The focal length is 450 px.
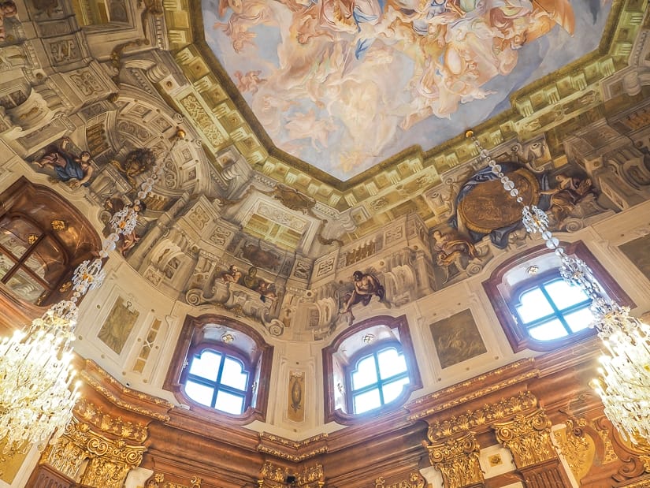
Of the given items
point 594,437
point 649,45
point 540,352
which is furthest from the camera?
point 649,45

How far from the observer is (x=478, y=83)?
11.9 metres

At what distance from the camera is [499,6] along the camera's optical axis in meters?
10.9

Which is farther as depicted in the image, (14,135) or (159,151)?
(159,151)

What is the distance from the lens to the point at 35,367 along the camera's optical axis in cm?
573

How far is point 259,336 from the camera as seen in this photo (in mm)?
11539

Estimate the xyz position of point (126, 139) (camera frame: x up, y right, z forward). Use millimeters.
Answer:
(2516, -4803, 10969)

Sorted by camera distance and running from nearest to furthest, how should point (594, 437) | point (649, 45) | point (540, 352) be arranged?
point (594, 437) < point (540, 352) < point (649, 45)

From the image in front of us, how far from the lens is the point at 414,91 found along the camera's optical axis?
12.3 metres

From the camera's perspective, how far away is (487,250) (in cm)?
1117

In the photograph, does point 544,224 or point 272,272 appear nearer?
point 544,224

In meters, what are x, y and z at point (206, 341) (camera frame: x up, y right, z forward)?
(-2.42, -2.93, 11.23)

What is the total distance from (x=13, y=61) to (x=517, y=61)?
441 inches

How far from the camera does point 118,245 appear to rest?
10.4 m

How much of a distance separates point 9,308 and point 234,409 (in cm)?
484

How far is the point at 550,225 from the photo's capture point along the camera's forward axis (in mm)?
10703

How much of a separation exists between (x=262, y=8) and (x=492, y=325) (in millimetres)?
9049

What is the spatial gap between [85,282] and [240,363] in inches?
204

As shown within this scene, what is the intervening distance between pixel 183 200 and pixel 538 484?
32.0 feet

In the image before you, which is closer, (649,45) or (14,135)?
(14,135)

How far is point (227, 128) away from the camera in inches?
479

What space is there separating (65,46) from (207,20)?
325 centimetres

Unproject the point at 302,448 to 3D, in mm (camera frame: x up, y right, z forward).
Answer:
(-4196, -452, 9289)
